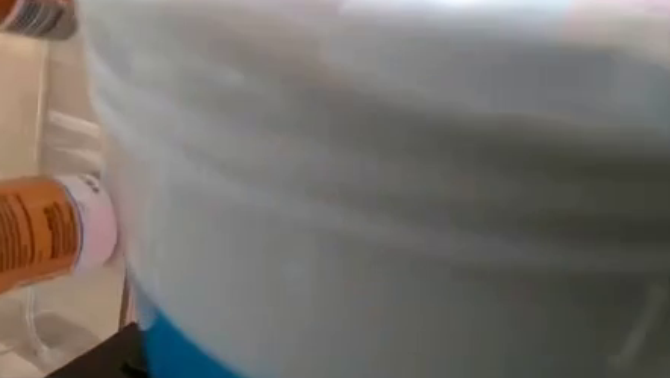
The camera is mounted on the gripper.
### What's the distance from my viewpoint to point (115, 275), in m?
That's 0.238 metres.

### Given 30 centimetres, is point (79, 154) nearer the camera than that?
Yes.

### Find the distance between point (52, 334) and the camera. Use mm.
That's 263 millimetres.

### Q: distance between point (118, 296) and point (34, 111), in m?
That's roughly 0.109 metres.

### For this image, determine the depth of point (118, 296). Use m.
The camera is 0.239 metres from point (118, 296).

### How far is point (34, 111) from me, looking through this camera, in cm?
Its depth is about 25.0 centimetres.

